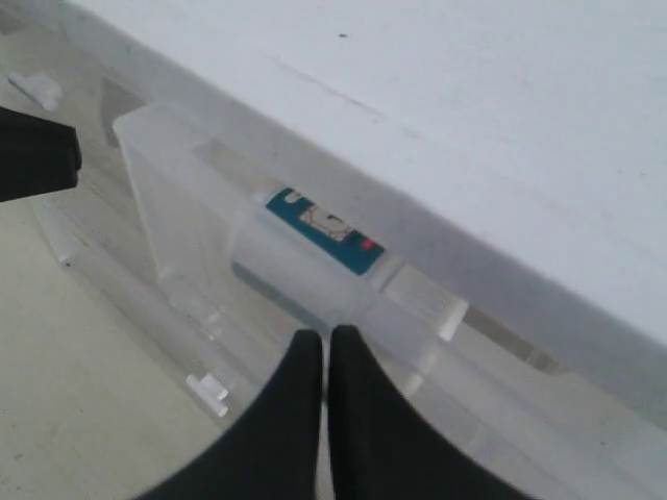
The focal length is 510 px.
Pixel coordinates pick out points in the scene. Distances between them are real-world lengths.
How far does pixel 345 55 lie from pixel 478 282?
7.3 cm

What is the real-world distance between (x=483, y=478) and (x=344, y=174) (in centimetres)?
5.8

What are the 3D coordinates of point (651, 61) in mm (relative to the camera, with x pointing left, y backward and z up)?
(-88, -142, 46)

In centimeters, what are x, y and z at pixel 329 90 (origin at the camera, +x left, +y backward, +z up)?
(0.1, -11.6, 3.2)

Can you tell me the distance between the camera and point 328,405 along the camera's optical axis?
10.5 cm

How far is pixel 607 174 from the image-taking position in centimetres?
10.7

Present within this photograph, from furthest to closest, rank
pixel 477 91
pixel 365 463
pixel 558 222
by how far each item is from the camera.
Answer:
pixel 477 91 > pixel 558 222 > pixel 365 463

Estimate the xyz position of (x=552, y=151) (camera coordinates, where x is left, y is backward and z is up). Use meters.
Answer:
(-0.048, -0.112, 0.017)

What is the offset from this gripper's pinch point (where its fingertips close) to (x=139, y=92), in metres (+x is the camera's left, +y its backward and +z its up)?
(0.052, -0.020, 0.069)

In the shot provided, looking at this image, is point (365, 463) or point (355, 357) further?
point (355, 357)

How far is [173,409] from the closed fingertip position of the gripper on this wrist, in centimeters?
21.5

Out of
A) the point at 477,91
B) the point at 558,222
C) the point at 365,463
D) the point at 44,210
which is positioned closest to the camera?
the point at 365,463

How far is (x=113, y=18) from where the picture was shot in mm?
133

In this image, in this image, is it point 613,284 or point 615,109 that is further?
point 615,109

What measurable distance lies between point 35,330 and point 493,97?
0.32m

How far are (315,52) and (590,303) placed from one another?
0.299 feet

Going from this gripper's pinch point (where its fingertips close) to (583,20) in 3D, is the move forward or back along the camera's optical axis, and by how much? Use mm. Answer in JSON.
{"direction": "forward", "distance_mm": 40}

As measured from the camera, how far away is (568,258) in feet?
0.28

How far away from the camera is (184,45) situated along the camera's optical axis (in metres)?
0.13

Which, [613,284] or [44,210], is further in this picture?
[44,210]

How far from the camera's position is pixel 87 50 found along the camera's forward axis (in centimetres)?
14.8

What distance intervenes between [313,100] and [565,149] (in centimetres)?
5.6

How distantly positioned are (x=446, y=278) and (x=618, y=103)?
0.225 ft

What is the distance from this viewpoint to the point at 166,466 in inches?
10.97

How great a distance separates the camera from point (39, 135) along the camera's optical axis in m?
0.19

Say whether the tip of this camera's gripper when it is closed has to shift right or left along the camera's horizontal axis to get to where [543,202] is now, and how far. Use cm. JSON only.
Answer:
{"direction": "right", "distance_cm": 3.9}

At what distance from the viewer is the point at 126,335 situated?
0.33 metres
